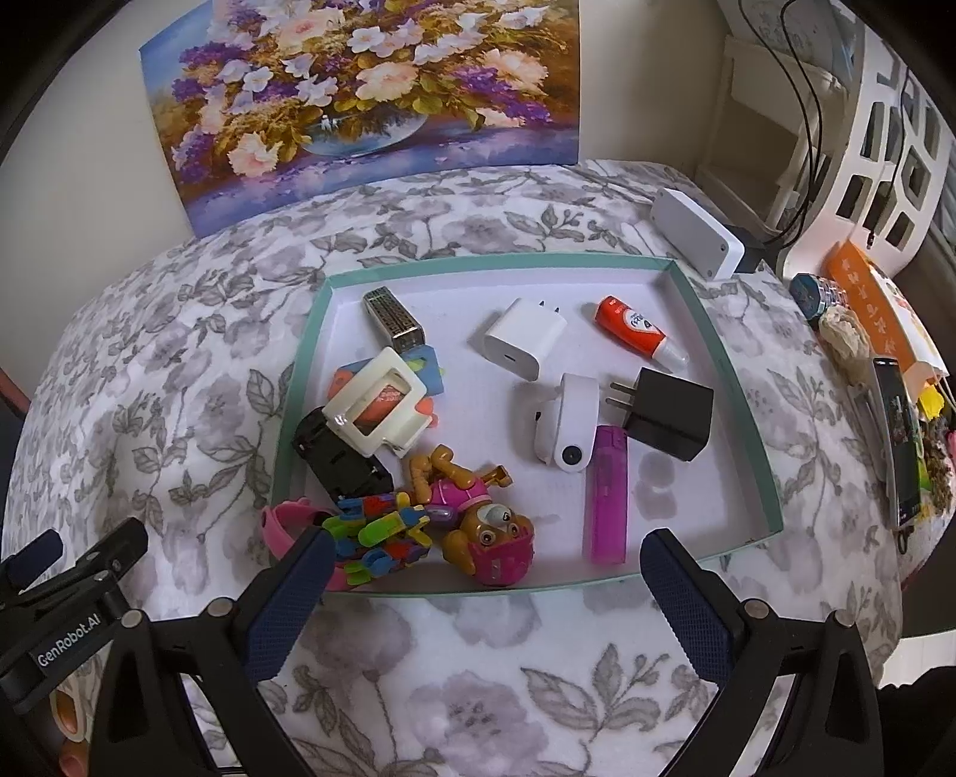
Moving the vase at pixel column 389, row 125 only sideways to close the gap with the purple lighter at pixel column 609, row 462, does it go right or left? right
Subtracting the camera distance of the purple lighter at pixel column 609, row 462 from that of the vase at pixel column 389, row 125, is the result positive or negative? positive
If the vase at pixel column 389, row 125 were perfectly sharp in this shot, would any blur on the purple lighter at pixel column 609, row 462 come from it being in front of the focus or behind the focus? in front of the focus
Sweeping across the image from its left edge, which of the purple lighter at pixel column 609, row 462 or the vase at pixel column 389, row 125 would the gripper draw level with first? the vase
